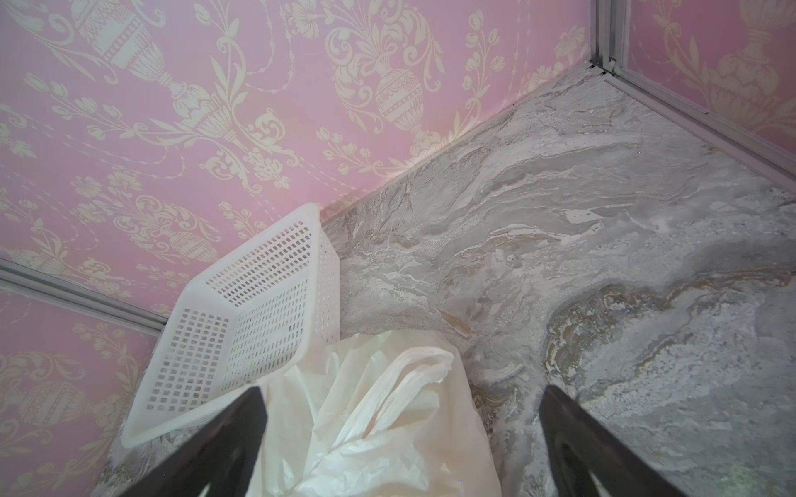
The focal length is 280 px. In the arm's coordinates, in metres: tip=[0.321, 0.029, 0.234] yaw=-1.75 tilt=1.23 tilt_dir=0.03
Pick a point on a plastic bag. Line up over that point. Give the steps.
Plastic bag: pixel (377, 427)
Spot straight below the gripper: (528, 457)
Offset right in the image ≈ -0.078 m
Offset up in the image ≈ 0.012 m
Image right, in the arm's axes = (cos(yaw), sin(yaw)) = (cos(-1.75), sin(-1.75)) = (-0.178, -0.984)
Image up, in the arm's axes = (-sin(yaw), cos(yaw)) = (0.984, -0.178)
Move = offset right * image right + offset up * image up = -0.078 * (-0.178, -0.984) + 0.012 * (0.984, -0.178) = (0.026, 0.075) m
New position = tip + move = (0.321, 0.029) + (0.026, 0.075) = (0.347, 0.104) m
Length of the move = sqrt(0.026^2 + 0.075^2) = 0.079 m
Lined up before moving (within 0.02 m)? 0.079 >= 0.02, so no
